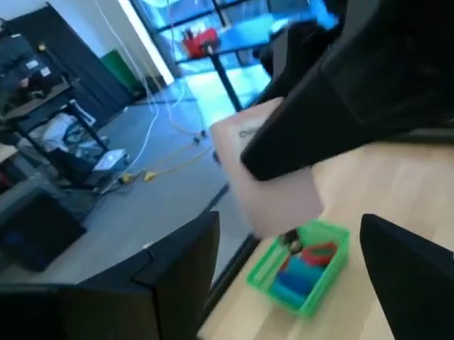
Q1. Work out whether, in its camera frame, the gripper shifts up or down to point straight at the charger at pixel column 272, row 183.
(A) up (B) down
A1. (A) up

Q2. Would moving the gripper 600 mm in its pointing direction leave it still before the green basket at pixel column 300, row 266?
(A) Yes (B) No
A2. (B) No

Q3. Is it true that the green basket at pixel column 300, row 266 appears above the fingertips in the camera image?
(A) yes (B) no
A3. (B) no

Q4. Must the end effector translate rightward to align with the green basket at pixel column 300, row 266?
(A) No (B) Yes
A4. (B) Yes

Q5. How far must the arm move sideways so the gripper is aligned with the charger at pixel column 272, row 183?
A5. 6 mm left.

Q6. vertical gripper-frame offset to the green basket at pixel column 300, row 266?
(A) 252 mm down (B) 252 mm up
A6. (A) 252 mm down

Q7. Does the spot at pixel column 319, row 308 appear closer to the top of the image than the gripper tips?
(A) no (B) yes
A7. (A) no

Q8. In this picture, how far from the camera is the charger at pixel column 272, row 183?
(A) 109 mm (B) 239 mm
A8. (A) 109 mm

